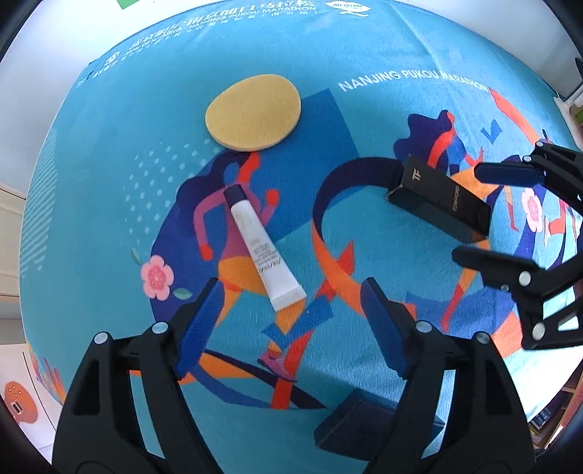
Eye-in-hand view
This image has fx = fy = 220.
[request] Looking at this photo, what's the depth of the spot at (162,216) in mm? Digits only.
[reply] 146
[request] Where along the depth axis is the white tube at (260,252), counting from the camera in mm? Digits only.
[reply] 131
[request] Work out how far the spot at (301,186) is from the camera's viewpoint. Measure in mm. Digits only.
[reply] 145
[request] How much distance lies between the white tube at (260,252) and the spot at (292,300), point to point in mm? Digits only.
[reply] 35
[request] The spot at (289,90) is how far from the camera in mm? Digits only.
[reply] 148
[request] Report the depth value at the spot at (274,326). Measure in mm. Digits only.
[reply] 129
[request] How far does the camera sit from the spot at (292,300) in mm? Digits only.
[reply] 129
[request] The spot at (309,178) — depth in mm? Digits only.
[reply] 146
